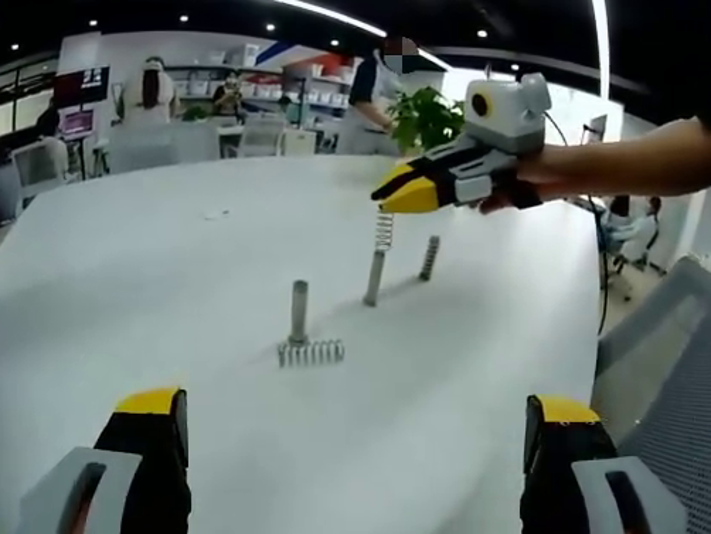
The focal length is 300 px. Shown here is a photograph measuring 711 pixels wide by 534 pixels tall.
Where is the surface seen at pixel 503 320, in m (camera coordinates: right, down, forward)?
(0.168, 0.063, 0.309)

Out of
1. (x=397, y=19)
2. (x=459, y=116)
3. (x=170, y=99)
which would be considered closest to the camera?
(x=459, y=116)

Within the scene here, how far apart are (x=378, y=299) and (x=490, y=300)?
0.476 feet

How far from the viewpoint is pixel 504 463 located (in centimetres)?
15.3

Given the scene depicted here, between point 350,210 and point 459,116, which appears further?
point 459,116

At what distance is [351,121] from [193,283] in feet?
5.036

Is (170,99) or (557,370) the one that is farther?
(170,99)

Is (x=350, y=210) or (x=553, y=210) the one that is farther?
(x=553, y=210)

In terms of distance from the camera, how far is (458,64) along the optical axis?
4.533 metres

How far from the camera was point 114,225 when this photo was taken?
39.8cm

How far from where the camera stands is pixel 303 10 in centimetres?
373.8

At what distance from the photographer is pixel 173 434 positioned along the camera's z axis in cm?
6.8

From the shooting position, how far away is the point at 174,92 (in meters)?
1.744

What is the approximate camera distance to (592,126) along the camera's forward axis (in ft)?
7.397

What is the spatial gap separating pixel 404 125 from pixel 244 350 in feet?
2.841

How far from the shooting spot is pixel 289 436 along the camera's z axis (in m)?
0.166

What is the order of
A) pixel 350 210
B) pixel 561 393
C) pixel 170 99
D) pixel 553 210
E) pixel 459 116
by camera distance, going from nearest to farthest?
pixel 561 393 < pixel 350 210 < pixel 459 116 < pixel 553 210 < pixel 170 99

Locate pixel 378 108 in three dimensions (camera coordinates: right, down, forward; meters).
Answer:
(0.119, -0.838, 1.426)

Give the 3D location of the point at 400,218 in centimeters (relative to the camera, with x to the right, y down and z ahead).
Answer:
(8.9, -9.6, 58.8)

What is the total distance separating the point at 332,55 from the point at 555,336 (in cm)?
588.8

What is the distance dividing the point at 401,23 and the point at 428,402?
556.2cm

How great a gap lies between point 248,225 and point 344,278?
0.681 feet

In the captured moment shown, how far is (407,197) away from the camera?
0.800 ft
